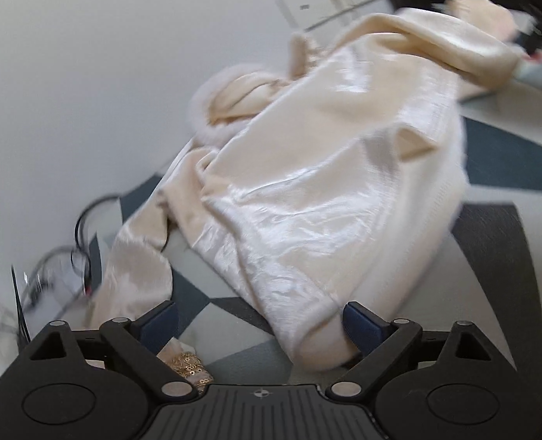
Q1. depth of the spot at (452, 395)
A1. 50 millimetres.

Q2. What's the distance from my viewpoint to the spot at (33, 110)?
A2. 329 millimetres.

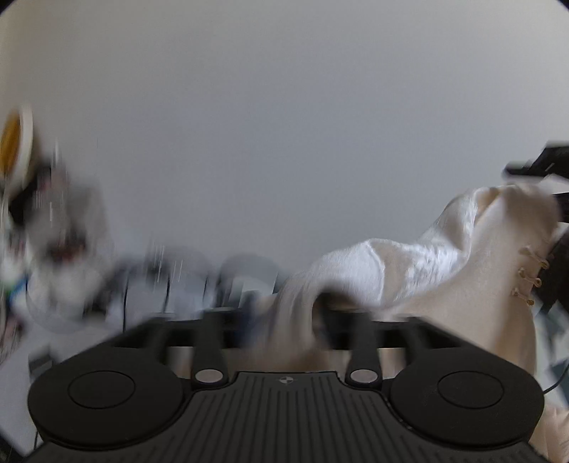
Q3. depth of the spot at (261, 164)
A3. 416 millimetres.

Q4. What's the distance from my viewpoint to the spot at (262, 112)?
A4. 377 millimetres.

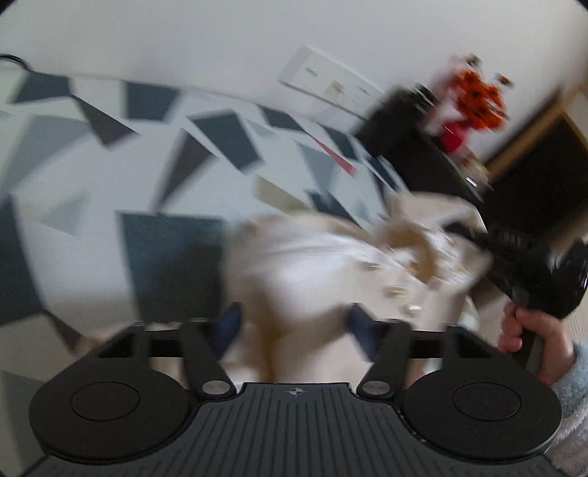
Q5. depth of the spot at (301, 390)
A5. 60 millimetres.

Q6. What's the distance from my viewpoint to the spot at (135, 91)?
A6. 311 millimetres.

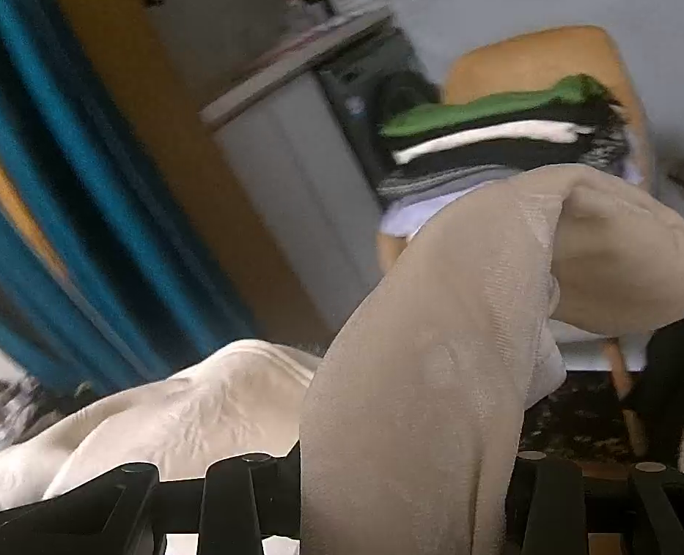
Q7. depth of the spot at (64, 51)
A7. 1246 millimetres.

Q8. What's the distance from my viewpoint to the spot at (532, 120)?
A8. 947 millimetres.

